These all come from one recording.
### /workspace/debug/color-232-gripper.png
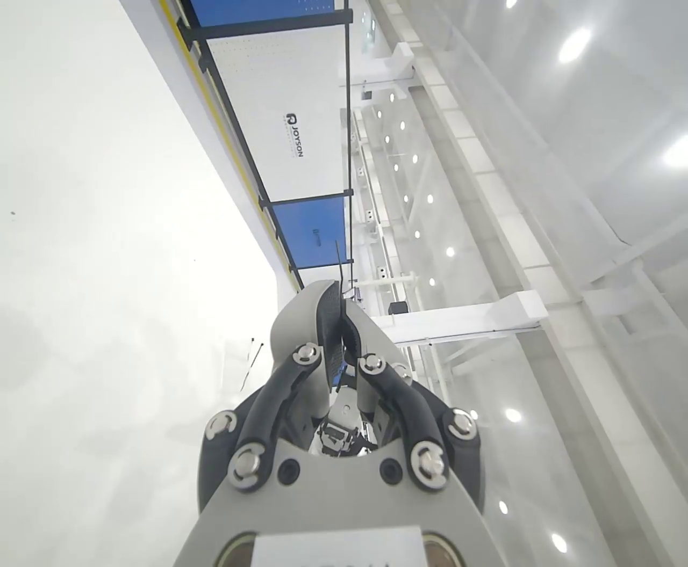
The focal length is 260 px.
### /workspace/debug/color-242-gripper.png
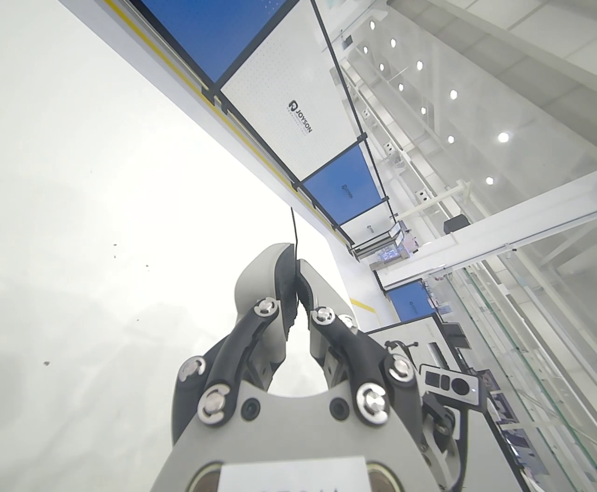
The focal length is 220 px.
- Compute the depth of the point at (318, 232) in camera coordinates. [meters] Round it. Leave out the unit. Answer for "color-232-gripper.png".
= 3.0
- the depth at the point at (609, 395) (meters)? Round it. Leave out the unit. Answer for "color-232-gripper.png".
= 3.5
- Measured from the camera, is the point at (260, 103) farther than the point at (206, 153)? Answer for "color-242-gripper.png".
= Yes.
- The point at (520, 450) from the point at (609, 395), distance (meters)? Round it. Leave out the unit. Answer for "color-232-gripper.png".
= 1.8
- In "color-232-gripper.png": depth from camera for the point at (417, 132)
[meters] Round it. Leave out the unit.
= 6.8
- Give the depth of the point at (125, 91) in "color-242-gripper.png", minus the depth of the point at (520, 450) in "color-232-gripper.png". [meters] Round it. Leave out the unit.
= -4.2
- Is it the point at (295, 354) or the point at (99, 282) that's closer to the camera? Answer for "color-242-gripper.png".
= point at (99, 282)
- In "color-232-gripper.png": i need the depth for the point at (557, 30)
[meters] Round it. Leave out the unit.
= 3.8
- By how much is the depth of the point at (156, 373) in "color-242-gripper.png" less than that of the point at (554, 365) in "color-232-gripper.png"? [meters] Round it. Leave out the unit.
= 4.0
